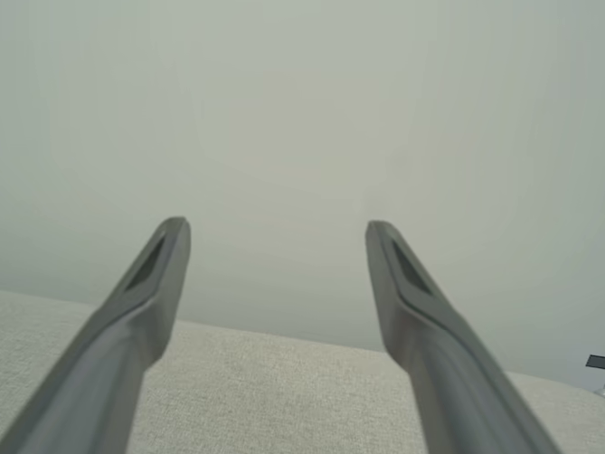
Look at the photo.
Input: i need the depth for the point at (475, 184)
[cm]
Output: Around 59.0 cm.
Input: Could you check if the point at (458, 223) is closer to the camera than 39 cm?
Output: No.
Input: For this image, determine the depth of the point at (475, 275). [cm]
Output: Around 63.7 cm.
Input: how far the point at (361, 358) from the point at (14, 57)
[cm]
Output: Around 62.0 cm.
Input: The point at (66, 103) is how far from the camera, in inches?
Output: Around 23.9 in.
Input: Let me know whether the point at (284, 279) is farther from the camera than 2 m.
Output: No.
